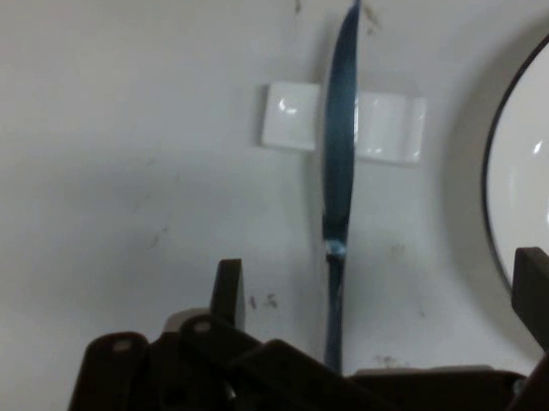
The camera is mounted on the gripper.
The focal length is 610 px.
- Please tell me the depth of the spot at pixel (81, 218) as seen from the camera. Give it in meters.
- 0.317 metres
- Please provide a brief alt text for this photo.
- Knife on a white rest beside a dark-rimmed plate
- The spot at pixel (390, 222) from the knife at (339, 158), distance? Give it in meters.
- 0.040 metres
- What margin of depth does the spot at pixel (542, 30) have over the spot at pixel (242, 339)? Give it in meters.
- 0.156 metres
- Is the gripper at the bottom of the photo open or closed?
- The gripper is open, with its two fingers set wide apart.
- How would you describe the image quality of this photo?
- Somewhat dim, soft and slightly blurry
